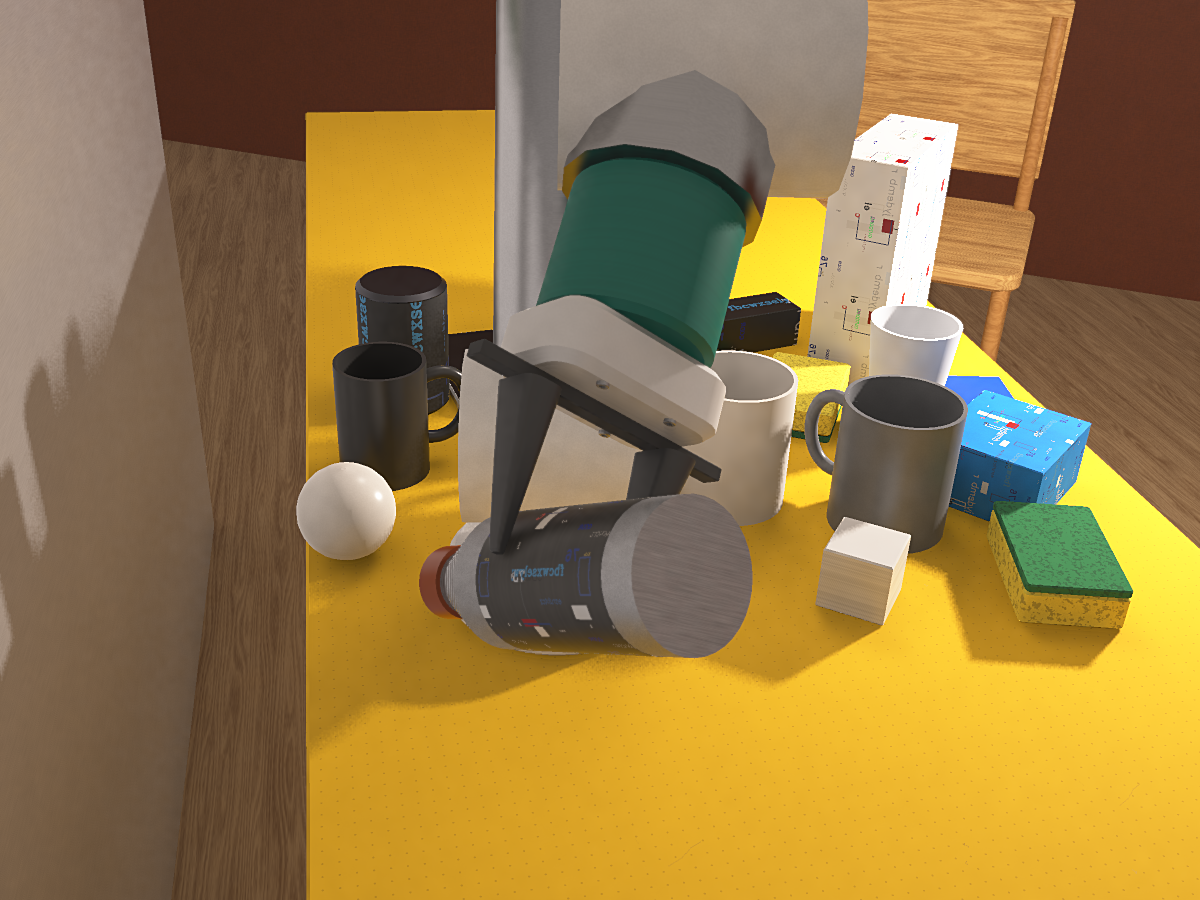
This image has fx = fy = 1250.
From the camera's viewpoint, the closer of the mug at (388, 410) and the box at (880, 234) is the mug.
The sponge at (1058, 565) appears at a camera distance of 833 millimetres.
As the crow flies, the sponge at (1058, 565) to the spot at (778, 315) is 423 millimetres.
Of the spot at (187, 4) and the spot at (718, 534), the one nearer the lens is the spot at (718, 534).
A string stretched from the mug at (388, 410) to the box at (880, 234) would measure 444 millimetres.
